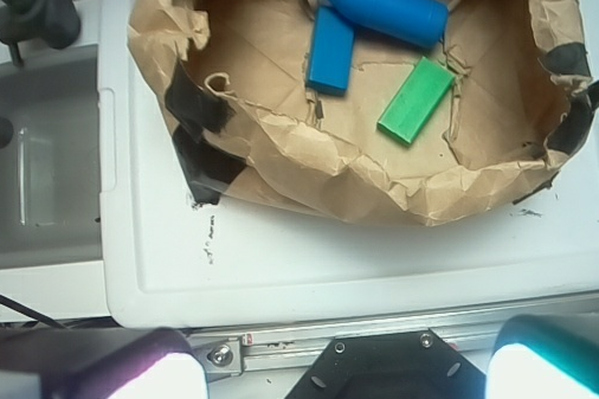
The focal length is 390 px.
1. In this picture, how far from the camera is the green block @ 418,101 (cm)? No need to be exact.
29 centimeters
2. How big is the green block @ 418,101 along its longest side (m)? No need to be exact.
0.06 meters
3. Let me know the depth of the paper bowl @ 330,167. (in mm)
183 millimeters
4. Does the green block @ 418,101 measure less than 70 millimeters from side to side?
yes
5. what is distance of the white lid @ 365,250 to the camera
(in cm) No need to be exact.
28 centimeters
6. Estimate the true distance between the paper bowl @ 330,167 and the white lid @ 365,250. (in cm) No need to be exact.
11 centimeters
